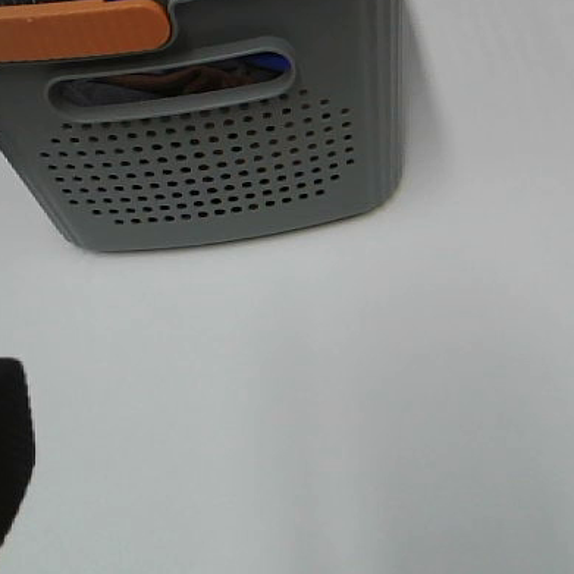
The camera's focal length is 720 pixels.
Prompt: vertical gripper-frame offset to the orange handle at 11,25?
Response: That's 3.8cm up, gripper frame.

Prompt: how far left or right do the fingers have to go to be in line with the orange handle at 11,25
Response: Probably 12.7cm left.

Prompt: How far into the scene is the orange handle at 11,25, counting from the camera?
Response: Depth: 31.2cm.

